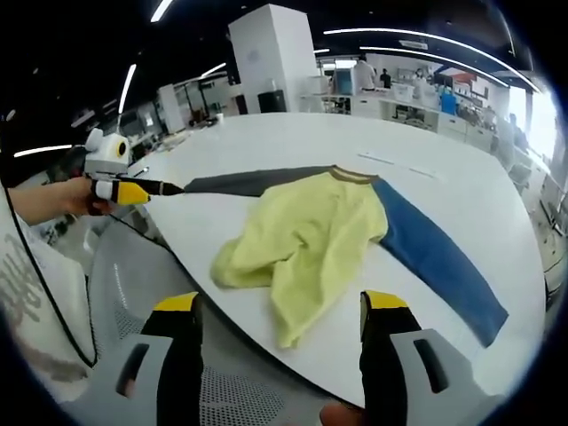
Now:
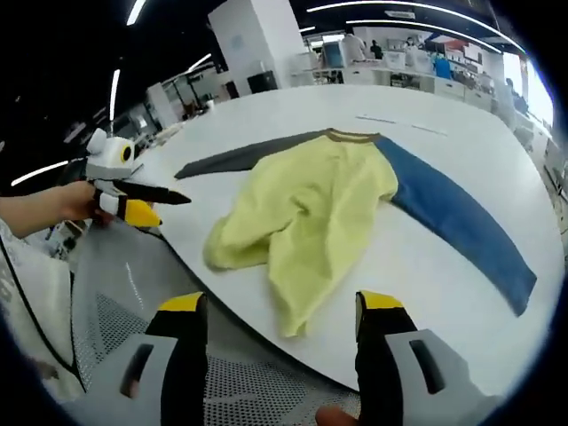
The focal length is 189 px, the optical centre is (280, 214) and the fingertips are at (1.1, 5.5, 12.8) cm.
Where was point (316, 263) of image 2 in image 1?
[311, 290]
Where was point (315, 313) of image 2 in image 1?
[306, 331]
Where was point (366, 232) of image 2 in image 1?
[355, 269]
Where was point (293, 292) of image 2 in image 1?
[290, 312]
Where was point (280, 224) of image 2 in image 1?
[284, 254]
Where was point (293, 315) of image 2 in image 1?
[289, 330]
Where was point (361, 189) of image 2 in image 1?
[356, 229]
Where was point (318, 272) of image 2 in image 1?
[311, 298]
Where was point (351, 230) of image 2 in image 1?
[342, 265]
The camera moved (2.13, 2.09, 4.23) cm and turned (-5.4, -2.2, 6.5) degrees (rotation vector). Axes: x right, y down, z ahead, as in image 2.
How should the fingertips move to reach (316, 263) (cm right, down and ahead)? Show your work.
In image 1: (311, 290)
Lens distortion: small
Corrected for the turn = (311, 290) rotated by (5.4, 2.2, -6.5) degrees = (325, 266)
Disparity in x = 325 - 316 = 9 px, too small to triangulate
Depth by eye: about 20.5 cm
Right of the camera: about 4.1 cm
Down from the camera: about 5.5 cm
Offset = (right, down, depth) - fingertips = (4.1, 5.5, 20.5) - (1.1, 5.5, 12.8) = (3.0, 0.0, 7.7) cm
Would the fingertips close on that exact spot? no
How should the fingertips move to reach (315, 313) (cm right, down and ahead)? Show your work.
In image 1: (306, 331)
Lens distortion: too large to triangulate
Depth by eye: about 17.7 cm
Right of the camera: about 3.7 cm
Down from the camera: about 10.5 cm
Offset = (right, down, depth) - fingertips = (3.7, 10.5, 17.7) - (1.1, 5.5, 12.8) = (2.6, 5.0, 4.9) cm
Would the fingertips close on that exact spot? no
